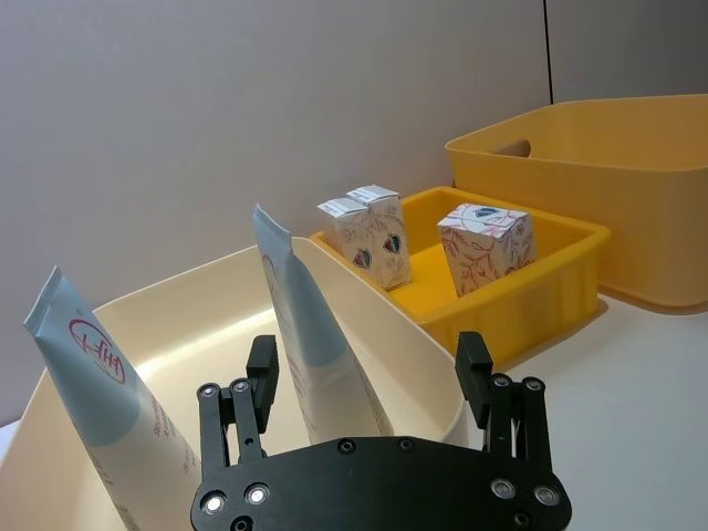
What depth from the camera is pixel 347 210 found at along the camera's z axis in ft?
1.382

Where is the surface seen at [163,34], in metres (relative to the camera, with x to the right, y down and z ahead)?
(-0.171, -0.210, 0.388)

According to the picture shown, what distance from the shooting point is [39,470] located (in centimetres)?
27.1

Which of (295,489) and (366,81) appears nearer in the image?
(295,489)

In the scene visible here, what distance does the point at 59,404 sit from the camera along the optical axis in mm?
330

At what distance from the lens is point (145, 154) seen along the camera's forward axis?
16.24 inches

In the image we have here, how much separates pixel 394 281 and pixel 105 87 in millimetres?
326

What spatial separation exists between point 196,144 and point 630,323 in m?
0.415

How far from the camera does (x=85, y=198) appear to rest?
40.5cm

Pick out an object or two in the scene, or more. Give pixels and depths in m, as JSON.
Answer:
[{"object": "cream bin", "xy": [189, 299], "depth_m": 0.462}]

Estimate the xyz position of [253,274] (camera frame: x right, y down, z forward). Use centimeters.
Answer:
(-10.9, 0.8, 48.0)

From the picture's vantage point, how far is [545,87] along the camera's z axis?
0.563m

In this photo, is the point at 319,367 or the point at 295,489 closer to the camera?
the point at 295,489

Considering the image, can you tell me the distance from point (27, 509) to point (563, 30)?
2.286ft

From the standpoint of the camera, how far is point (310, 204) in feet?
1.608

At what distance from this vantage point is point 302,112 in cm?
45.6

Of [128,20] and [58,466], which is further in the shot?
[128,20]

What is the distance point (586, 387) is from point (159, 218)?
40.2 centimetres
